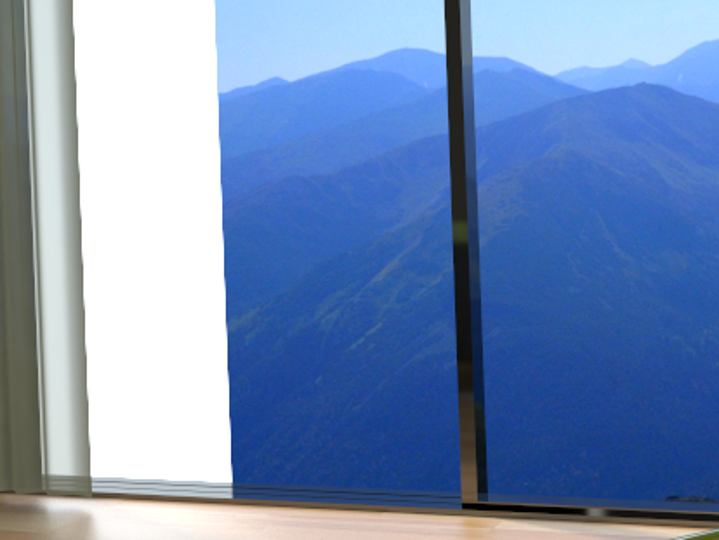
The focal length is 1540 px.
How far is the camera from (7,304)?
438 cm

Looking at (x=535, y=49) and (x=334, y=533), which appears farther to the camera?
(x=535, y=49)

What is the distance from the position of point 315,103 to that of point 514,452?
2654 mm

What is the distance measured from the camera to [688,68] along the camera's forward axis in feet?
32.4

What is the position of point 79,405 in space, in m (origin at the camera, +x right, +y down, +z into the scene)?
(-0.79, 0.38, 4.30)

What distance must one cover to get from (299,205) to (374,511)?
617 cm

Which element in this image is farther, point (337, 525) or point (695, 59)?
point (695, 59)

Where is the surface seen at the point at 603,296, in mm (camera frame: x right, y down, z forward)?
(1574, 165, 10111)

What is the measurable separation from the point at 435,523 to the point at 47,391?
1158mm

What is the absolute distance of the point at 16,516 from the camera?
4196 mm

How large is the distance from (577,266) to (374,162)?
4.89 feet

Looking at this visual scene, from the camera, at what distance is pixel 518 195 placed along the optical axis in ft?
33.4

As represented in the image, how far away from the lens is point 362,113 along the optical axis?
10.2 meters

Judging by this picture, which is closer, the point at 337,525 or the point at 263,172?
the point at 337,525

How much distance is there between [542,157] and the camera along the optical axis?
33.3 ft

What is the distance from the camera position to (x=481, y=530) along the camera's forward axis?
3.89 metres

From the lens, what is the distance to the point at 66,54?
4243 mm

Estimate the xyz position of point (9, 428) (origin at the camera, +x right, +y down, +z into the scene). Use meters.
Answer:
(-1.01, 0.46, 4.42)

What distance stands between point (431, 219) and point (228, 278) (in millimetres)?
1403

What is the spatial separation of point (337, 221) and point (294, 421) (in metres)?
1.36

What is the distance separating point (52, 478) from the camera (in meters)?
4.32
